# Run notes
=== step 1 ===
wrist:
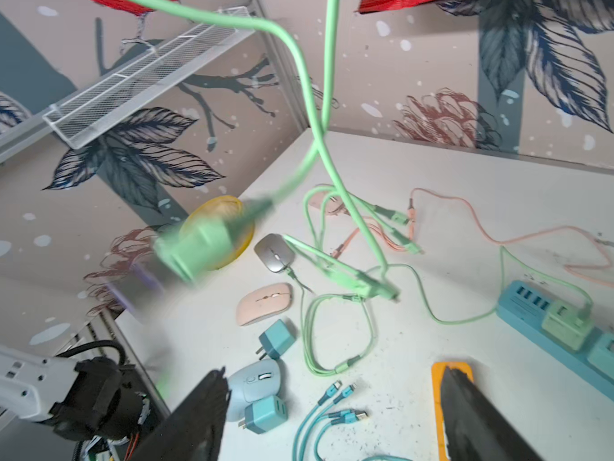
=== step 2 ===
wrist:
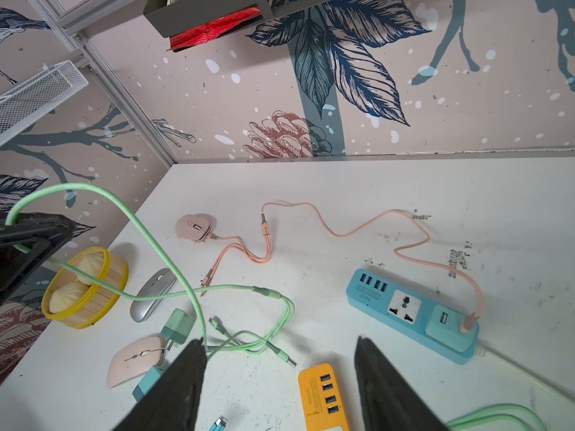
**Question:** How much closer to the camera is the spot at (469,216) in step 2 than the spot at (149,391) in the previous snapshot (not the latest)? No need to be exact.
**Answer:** 17 centimetres

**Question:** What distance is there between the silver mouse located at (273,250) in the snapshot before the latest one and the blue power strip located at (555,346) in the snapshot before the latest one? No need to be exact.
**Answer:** around 49 centimetres

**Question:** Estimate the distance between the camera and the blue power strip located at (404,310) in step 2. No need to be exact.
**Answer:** around 33 centimetres

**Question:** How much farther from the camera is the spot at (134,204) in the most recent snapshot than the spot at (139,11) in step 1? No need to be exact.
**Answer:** 14 centimetres

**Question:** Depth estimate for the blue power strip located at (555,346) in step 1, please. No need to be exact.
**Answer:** around 35 centimetres

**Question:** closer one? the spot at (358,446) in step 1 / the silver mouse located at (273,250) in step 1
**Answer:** the spot at (358,446) in step 1

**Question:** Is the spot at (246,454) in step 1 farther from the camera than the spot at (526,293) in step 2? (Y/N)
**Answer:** Y

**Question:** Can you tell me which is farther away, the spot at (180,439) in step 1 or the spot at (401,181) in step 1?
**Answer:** the spot at (401,181) in step 1

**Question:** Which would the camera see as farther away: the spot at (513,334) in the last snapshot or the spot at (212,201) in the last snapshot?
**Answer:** the spot at (212,201) in the last snapshot

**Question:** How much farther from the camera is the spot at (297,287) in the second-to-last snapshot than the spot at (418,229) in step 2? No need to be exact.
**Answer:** 16 centimetres

